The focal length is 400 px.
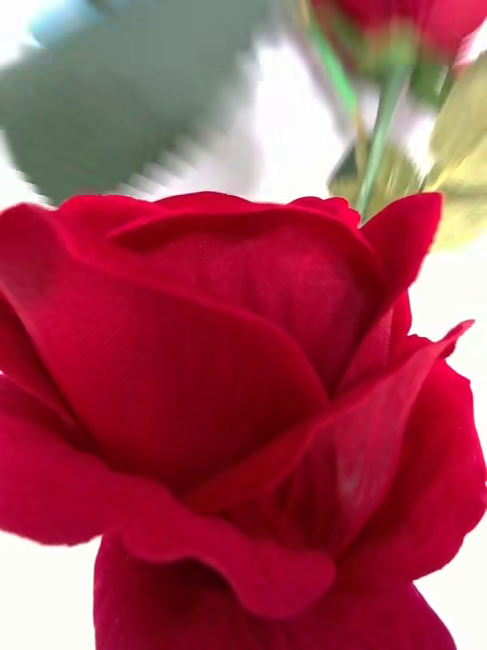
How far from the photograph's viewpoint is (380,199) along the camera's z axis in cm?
16.0

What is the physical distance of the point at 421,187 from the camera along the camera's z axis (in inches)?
5.96

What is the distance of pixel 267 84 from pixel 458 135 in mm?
80

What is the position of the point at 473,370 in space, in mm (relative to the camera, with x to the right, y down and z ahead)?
(121, 23, 206)

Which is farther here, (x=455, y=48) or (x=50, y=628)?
(x=50, y=628)

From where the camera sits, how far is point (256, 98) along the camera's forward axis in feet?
0.554

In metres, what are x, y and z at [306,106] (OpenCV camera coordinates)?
(0.029, -0.097, 0.175)

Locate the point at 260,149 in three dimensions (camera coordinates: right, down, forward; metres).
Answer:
(0.008, -0.076, 0.171)

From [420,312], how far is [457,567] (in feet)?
0.451

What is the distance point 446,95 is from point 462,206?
0.043 metres

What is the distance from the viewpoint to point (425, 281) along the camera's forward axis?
196 millimetres

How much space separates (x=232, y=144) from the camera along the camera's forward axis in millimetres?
167

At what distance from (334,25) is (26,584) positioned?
0.791ft

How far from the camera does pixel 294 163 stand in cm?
17.5

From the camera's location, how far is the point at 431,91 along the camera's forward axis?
0.152 metres

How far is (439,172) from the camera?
14.9cm

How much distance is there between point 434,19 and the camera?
0.124 meters

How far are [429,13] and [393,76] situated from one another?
2.4cm

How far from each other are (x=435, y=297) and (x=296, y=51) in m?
0.131
